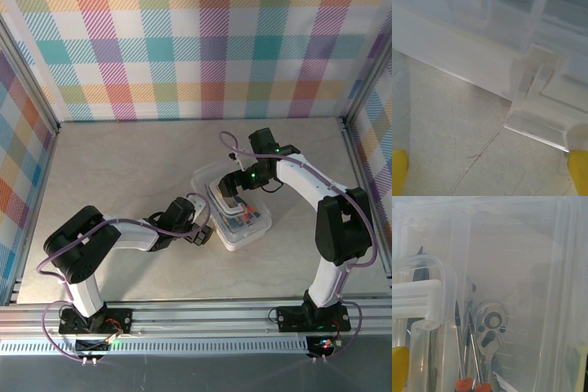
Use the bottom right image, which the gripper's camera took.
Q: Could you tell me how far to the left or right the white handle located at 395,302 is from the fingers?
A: left by 54 millimeters
